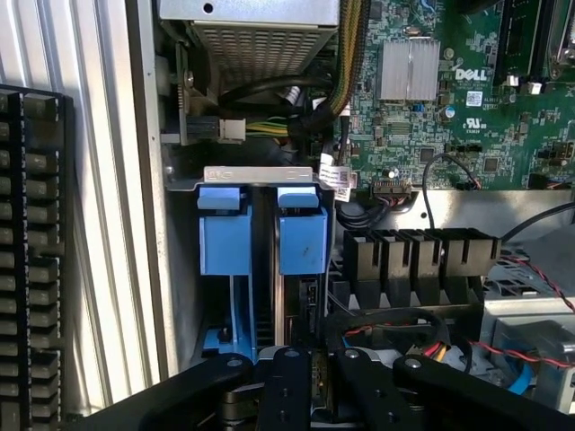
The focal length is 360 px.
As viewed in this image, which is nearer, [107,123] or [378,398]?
[378,398]

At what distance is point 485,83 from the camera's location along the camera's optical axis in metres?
0.283

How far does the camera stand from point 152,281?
13.9cm

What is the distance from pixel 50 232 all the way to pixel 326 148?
219mm

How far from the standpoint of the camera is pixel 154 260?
0.449 feet

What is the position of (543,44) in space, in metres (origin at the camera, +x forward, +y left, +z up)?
(0.278, -0.204, 0.139)

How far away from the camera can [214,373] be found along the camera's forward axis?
99mm

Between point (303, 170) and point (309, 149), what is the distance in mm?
131

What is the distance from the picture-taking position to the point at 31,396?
298 mm

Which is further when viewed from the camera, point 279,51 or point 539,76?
point 539,76

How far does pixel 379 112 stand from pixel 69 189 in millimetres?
256

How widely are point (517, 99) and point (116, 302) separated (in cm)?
39.3

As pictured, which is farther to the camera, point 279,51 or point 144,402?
point 279,51

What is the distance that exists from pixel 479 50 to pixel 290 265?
0.246 meters

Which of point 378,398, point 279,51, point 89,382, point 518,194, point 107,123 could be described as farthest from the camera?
point 89,382

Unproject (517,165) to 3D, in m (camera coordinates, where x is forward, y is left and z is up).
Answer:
(0.302, -0.199, 0.047)

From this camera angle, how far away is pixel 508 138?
0.296 m

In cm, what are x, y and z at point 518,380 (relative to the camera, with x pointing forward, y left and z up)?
(19.5, -12.9, -9.0)

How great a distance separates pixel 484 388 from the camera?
88mm

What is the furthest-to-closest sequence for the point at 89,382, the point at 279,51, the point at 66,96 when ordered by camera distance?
the point at 89,382 > the point at 66,96 > the point at 279,51

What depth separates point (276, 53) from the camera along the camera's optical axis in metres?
0.166

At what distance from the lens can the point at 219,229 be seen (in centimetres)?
15.0

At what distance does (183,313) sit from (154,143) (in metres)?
0.085
